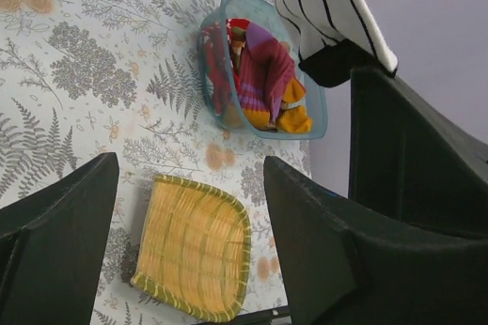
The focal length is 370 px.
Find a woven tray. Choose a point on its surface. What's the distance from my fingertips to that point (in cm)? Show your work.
Where the fingertips would meet: pixel (189, 164), depth ~ 14.9 cm
Woven tray: pixel (195, 250), depth ~ 50.3 cm
Forward = object depth - fingertip depth = 50.3 - 14.9 = 35.4 cm
Right of the fingertips ~ 0.4 cm
Down from the fingertips ~ 16.0 cm
Total distance = sqrt(forward**2 + right**2 + down**2) = sqrt(35.4**2 + 0.4**2 + 16.0**2) = 38.8 cm
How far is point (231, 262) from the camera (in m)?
0.539
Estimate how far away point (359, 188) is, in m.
0.196
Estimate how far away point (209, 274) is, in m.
0.509
